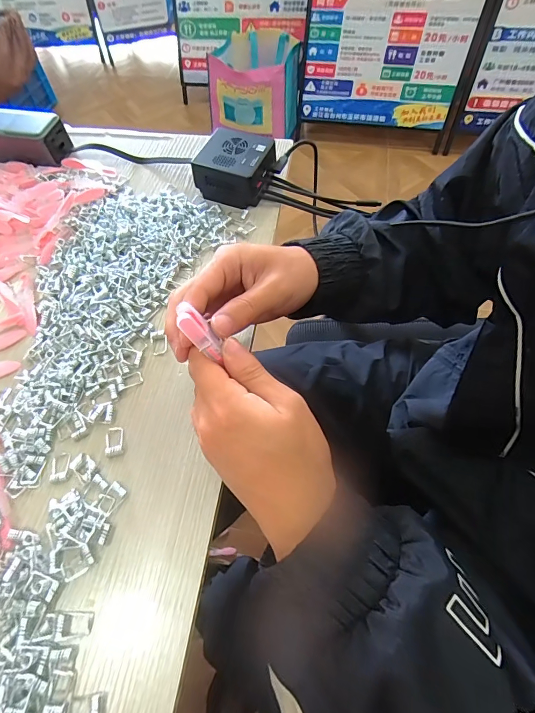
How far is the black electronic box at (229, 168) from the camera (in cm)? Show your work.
Edges: (191, 168), (275, 168)
Actual span ≈ 10.0 cm
Span in pixels = 275 - 191 = 84 px
Focal length ≈ 380 px
Depth = focal length × actual span / span in pixels = 380 × 10.0 / 84 = 45.2 cm
